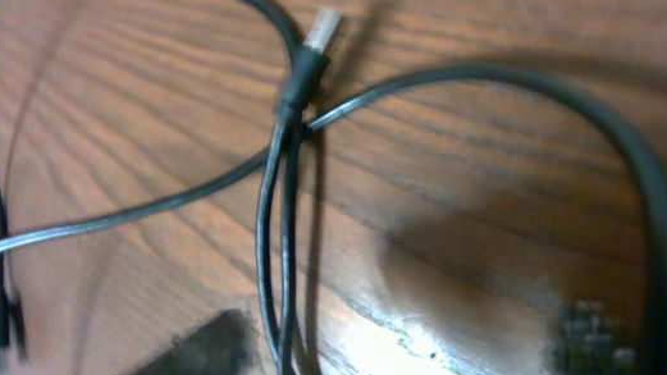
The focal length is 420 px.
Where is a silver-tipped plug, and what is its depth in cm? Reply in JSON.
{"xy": [321, 35], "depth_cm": 13.5}
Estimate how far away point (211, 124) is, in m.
0.162
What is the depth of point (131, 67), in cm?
18.9
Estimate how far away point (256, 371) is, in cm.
8.8
